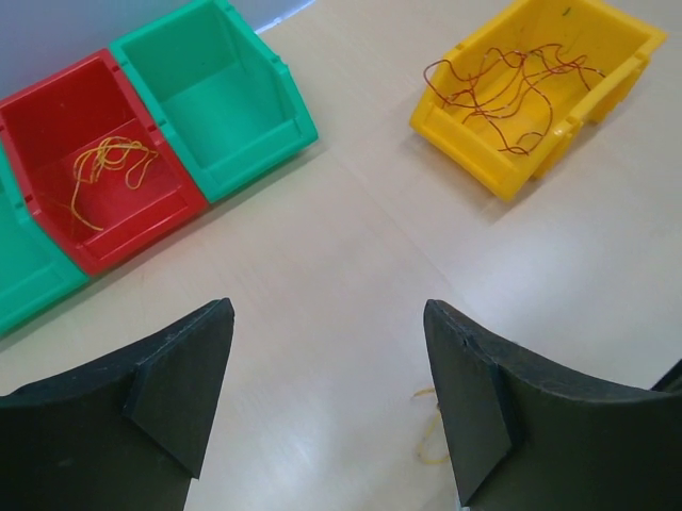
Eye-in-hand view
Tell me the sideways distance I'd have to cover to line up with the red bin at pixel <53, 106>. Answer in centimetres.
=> Approximately 27.2 cm to the left.
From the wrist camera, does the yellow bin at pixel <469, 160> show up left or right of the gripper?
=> right
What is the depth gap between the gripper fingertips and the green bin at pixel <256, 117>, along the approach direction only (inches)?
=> It's 12.4 in.
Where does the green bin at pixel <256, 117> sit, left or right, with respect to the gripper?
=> Left.
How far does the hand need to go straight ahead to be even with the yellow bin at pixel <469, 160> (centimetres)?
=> It's 21.5 cm.
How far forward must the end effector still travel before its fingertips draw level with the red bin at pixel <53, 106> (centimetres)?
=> Something like 28.5 cm.
